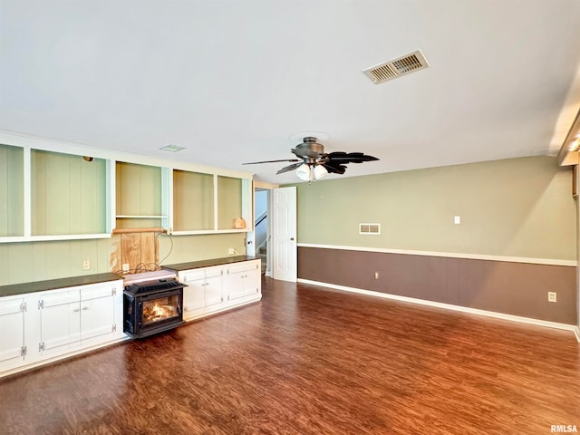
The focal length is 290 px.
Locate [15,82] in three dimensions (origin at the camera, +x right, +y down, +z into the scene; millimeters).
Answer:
(-1857, -918, 1947)

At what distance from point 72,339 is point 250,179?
3.67 meters

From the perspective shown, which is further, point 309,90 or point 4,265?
point 4,265

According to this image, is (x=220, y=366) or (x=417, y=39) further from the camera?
(x=220, y=366)

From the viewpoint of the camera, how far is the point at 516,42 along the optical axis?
1.54 metres

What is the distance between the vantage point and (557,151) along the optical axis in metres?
3.84

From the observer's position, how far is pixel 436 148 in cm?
377

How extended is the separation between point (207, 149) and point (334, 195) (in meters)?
3.27

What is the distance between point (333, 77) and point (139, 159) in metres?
3.25

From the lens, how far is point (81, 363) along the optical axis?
3.06 metres

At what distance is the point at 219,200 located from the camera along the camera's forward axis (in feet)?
18.0

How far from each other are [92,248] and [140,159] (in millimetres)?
1356

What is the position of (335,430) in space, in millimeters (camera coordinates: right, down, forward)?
(332, 1549, 2086)

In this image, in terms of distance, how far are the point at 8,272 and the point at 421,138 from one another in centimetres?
488

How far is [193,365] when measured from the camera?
9.90ft

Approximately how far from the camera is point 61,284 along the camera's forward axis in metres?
3.24

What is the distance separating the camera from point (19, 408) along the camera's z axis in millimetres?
2354

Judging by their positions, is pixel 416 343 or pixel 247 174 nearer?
pixel 416 343

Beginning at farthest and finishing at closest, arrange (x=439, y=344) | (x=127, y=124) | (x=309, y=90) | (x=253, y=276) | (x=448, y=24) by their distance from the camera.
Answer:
(x=253, y=276)
(x=439, y=344)
(x=127, y=124)
(x=309, y=90)
(x=448, y=24)

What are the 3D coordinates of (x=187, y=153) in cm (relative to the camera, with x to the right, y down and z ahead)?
(-145, -90, 404)

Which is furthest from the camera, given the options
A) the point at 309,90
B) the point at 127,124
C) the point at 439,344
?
the point at 439,344

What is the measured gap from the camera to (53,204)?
3492mm

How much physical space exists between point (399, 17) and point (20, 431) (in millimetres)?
3606
